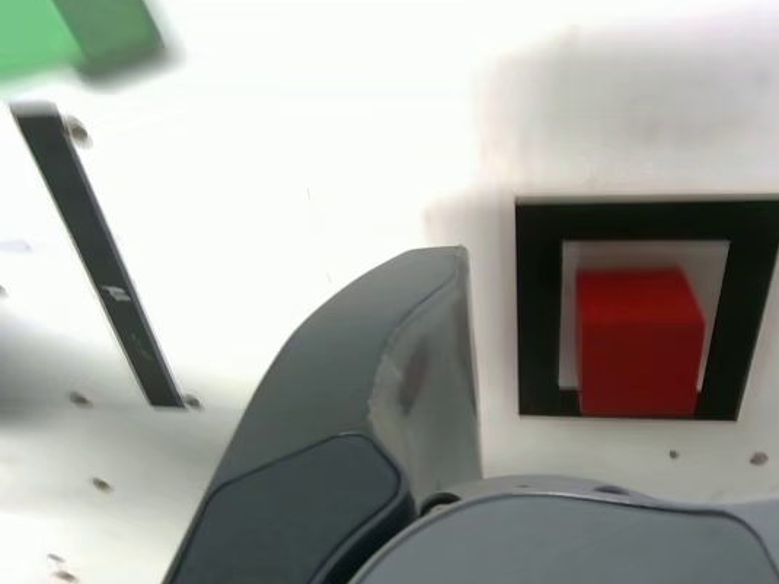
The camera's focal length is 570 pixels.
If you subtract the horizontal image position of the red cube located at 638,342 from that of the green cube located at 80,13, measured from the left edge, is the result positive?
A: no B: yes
A
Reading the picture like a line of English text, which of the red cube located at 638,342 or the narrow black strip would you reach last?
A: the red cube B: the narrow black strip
A
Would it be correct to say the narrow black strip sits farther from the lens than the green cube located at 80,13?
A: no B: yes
B
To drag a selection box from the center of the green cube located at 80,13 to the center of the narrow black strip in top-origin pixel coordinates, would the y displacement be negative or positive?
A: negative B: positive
B
